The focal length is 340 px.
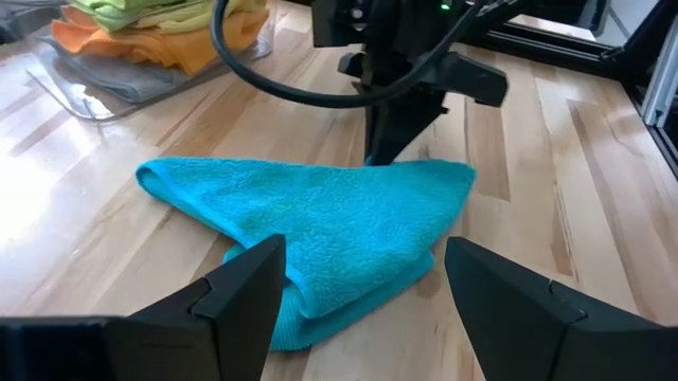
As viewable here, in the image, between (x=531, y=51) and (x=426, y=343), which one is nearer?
(x=426, y=343)

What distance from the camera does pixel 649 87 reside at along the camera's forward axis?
43.4cm

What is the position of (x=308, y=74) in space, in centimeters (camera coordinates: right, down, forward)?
(-3.8, -14.2, 40.7)

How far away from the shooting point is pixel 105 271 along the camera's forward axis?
221mm

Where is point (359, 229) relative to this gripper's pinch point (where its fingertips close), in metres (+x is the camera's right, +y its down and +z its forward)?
(0.003, 0.005, 0.128)

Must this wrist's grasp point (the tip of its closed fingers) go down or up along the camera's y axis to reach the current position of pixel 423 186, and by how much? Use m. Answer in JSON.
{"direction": "up", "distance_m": 0.025}

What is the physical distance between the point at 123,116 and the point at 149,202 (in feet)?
0.374

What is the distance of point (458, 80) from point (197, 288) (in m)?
0.227

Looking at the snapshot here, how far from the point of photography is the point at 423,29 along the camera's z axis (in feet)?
0.772

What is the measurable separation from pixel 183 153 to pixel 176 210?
0.062m

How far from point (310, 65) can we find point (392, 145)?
0.200 m

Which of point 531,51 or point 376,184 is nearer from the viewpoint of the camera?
point 376,184

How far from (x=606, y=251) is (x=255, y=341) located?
12.49 inches

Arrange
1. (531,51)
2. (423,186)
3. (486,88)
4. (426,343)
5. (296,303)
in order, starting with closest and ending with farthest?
1. (296,303)
2. (426,343)
3. (486,88)
4. (423,186)
5. (531,51)

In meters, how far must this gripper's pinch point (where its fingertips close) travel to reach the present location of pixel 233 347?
0.054

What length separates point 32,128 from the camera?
0.293m

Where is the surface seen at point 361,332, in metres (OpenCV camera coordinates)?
(0.013, 0.088, 0.216)

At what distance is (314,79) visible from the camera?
400 mm

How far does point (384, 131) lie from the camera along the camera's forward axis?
10.79 inches

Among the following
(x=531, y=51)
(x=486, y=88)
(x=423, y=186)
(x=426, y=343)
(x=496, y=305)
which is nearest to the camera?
(x=496, y=305)

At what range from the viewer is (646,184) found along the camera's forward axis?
0.348 meters

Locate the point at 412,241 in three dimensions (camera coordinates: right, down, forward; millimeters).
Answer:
(49, 33, 235)

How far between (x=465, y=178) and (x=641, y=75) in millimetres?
391

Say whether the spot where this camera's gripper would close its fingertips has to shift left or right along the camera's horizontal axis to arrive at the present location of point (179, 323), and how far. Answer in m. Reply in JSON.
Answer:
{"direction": "left", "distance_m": 0.036}

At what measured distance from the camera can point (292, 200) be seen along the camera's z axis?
254 mm

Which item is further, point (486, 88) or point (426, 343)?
point (486, 88)

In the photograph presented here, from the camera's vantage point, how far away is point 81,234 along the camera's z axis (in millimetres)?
235
